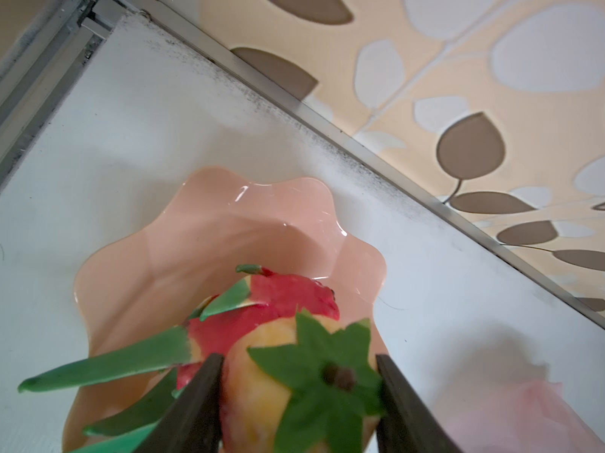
The range offset of pixel (485, 210) beyond the strawberry at (272, 392) is 13.0 in.
The difference in camera distance, pixel (574, 204) minus pixel (227, 74), is 2.0 in.
The straight-line distance between the strawberry at (272, 392) and pixel (599, 318) is 35.0 in.
Pixel (358, 233) and pixel (574, 204) sit about 10.8 in from each other.
Of pixel (599, 318) and pixel (363, 204), the more distant from the viewpoint is pixel (599, 318).
